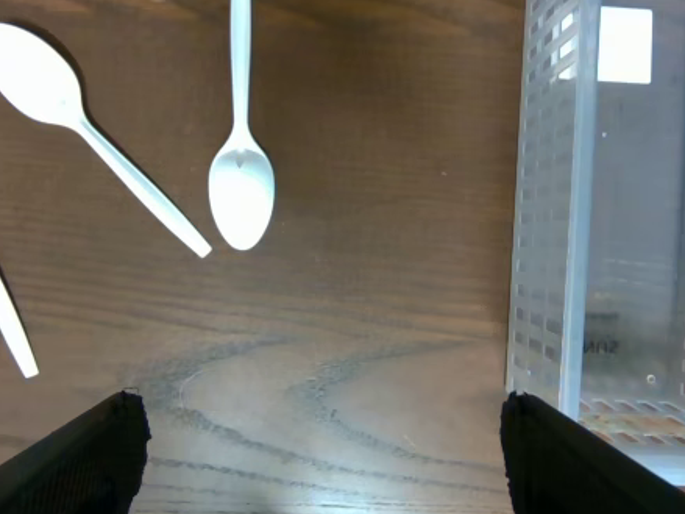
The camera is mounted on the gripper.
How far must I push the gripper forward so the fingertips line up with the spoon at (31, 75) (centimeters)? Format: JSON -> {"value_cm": 22.3}
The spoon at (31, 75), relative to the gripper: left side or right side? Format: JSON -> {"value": "left"}
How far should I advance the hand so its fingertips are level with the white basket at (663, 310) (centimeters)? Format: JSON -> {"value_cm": 18.7}
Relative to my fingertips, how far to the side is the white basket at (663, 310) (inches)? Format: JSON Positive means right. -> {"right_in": 8.3}
